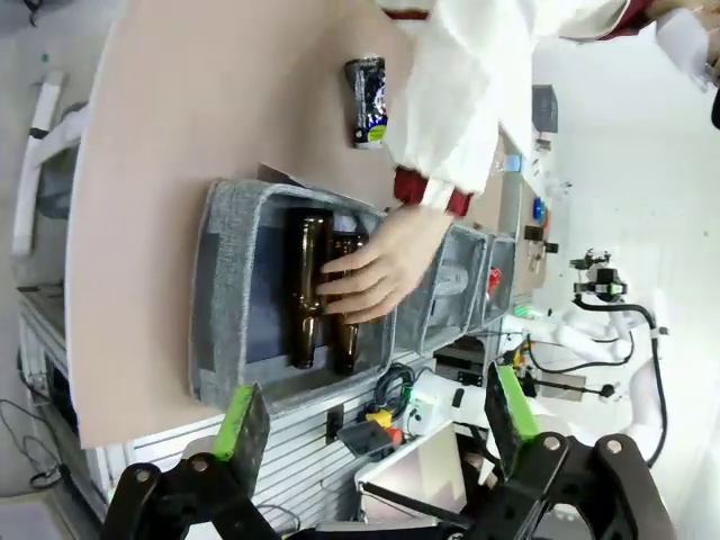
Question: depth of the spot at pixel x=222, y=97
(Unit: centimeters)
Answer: 37 centimeters.

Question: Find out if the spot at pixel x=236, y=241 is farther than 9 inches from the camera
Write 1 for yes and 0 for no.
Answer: 1

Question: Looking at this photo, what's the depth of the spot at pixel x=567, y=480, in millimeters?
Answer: 85 millimeters.

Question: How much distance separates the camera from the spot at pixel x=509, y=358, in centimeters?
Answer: 229 centimeters.

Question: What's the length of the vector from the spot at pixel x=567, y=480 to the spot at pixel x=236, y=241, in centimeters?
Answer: 31 centimeters.

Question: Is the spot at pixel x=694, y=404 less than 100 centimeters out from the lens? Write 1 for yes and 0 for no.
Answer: 0

